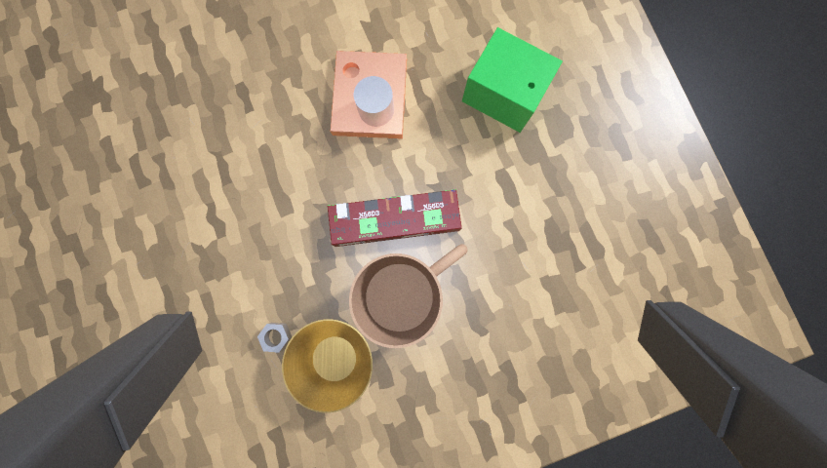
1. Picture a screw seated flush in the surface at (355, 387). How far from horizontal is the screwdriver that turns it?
29°
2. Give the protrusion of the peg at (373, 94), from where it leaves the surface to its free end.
1.3 inches
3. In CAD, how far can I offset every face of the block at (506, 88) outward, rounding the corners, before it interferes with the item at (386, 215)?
3.6 inches
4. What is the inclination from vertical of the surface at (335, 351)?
90°
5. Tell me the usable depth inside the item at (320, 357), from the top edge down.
1.3 inches
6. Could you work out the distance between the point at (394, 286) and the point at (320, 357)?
3.9 inches
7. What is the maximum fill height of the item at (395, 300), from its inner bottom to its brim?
2.8 inches
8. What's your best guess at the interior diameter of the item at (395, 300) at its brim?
2.8 inches
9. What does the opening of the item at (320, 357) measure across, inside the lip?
3.1 inches
